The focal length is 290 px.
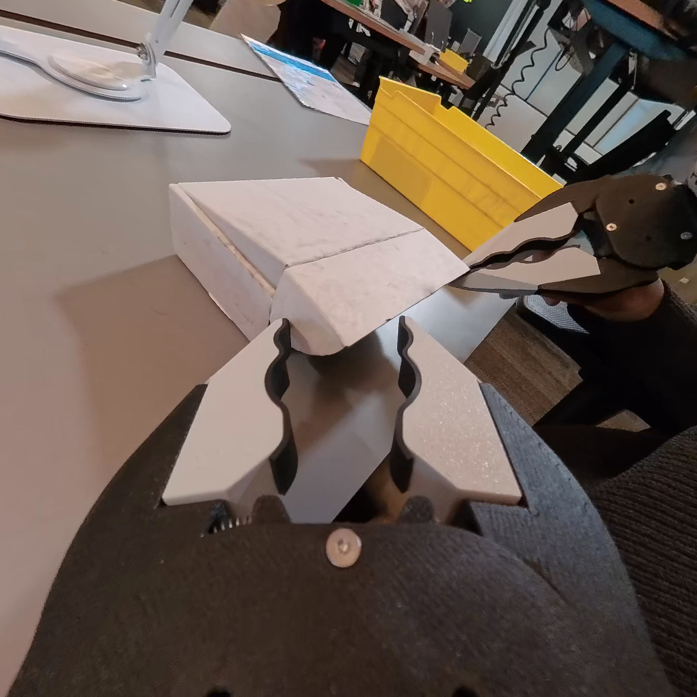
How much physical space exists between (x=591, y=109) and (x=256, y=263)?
545.1cm

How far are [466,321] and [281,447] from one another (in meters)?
0.295

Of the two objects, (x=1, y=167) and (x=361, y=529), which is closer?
(x=361, y=529)

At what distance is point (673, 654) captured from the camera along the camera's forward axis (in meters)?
0.126

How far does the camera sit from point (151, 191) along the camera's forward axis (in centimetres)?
24.4

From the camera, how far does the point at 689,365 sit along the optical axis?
278mm

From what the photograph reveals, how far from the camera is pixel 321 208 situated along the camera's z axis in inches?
8.11

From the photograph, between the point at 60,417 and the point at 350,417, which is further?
the point at 350,417

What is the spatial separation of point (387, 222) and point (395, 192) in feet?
0.928

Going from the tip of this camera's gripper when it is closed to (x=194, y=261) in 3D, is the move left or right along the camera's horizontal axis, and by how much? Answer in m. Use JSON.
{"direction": "left", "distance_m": 0.103}

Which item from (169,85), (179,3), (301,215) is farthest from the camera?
(169,85)

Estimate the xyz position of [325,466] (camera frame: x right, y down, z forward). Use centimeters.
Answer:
(-1.4, 6.9, 17.0)

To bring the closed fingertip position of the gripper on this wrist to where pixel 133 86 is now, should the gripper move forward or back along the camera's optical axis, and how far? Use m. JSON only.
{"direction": "forward", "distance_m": 0.157}

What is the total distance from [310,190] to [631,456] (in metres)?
0.352

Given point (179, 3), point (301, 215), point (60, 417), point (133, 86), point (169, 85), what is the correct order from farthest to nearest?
point (169, 85) > point (133, 86) > point (179, 3) > point (301, 215) > point (60, 417)

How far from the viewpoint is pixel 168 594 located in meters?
0.045

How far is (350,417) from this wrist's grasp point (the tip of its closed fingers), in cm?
7.4

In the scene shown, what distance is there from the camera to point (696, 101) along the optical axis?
4.137 ft

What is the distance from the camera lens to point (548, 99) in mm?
4329

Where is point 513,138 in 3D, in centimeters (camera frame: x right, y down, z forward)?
(258.8, -329.5, 458.8)

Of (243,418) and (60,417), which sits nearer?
(243,418)

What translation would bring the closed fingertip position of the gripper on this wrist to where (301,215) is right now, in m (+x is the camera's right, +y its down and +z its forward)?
(-0.030, -0.072, 0.038)

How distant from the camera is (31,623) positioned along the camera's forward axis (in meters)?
0.099

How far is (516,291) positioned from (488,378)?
1411 mm

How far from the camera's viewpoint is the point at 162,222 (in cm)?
22.9

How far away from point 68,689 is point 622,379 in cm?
44.8

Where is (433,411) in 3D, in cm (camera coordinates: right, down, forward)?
(2.4, 1.8, 8.2)
